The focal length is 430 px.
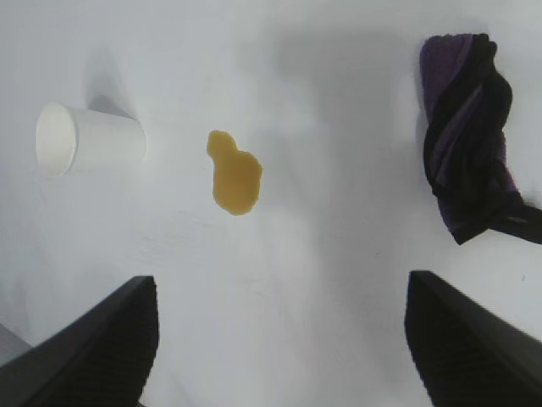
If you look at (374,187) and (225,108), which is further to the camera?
(225,108)

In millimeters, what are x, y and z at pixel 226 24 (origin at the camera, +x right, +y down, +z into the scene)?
(-40, -145, 372)

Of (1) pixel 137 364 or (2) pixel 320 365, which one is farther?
(2) pixel 320 365

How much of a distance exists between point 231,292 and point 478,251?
202mm

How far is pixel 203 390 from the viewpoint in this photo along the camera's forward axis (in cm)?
40.0

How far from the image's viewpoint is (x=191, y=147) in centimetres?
40.0

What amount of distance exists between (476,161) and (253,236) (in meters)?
0.187

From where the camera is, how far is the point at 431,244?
27.8cm

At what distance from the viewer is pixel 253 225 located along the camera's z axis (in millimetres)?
360

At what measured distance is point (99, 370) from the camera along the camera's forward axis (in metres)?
0.086

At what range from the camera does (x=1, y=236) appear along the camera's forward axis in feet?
2.069

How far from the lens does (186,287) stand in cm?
40.8

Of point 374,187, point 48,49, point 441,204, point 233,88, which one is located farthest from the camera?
point 48,49

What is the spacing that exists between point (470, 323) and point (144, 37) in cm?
42.4

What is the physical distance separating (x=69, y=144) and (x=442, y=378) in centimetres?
36.9

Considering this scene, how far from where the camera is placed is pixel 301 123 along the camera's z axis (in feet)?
1.086

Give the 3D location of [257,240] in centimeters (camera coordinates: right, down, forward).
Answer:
(-1.4, 3.8, 35.9)

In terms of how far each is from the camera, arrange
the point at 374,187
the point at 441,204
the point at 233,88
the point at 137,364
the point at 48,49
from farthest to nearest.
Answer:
the point at 48,49 > the point at 233,88 > the point at 374,187 > the point at 441,204 > the point at 137,364

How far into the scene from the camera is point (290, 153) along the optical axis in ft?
1.109

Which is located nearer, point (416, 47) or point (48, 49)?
point (416, 47)

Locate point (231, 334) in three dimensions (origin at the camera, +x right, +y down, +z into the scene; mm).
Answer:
(-37, 122, 378)

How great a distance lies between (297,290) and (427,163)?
0.146 metres

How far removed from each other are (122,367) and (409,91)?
24.6cm
